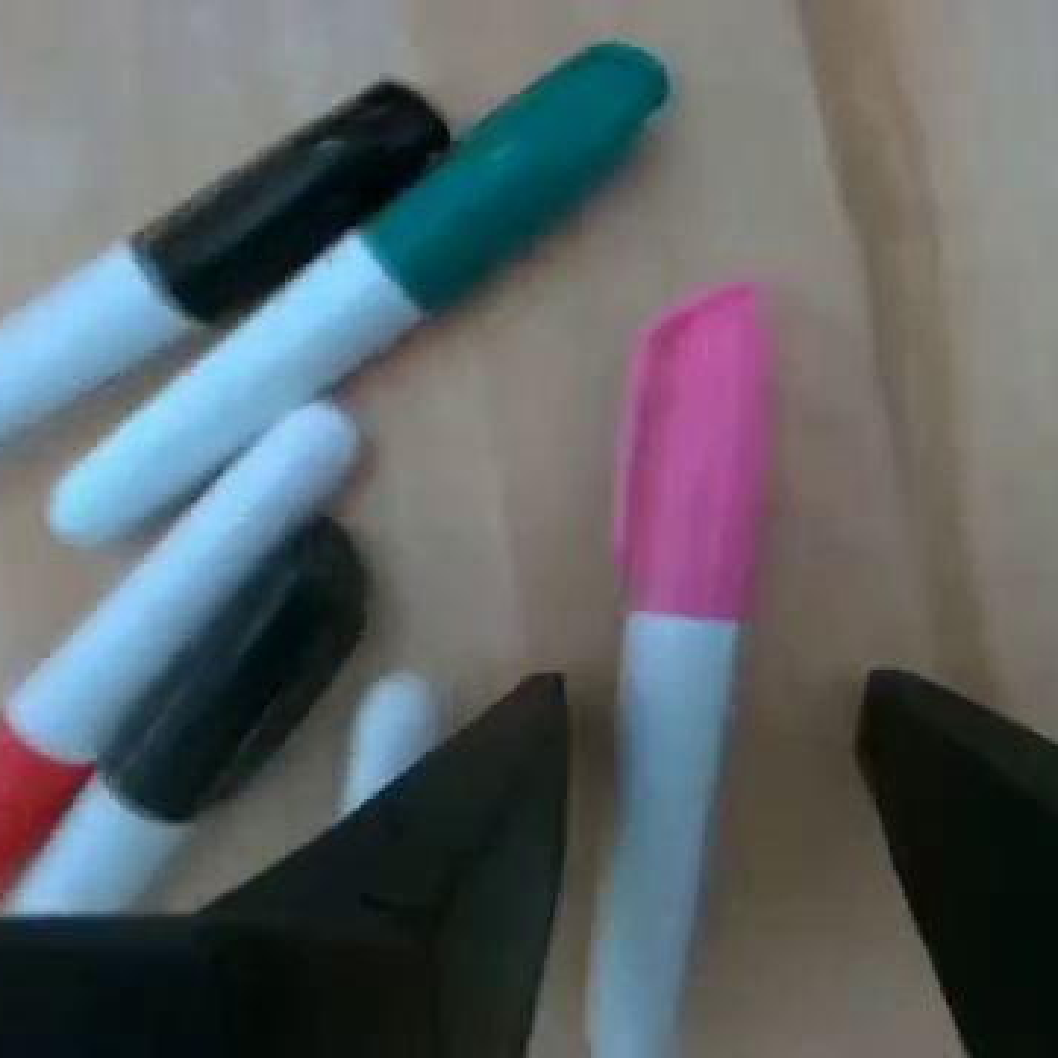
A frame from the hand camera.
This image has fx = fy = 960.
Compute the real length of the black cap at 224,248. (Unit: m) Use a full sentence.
The overall length of the black cap at 224,248 works out to 0.039 metres.

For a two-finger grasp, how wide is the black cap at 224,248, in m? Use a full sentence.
The real width of the black cap at 224,248 is roughly 0.013 metres.

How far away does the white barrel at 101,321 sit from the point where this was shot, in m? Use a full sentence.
The depth of the white barrel at 101,321 is 0.117 metres.

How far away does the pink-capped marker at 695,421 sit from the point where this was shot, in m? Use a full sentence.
The distance between the camera and the pink-capped marker at 695,421 comes out to 0.105 metres.

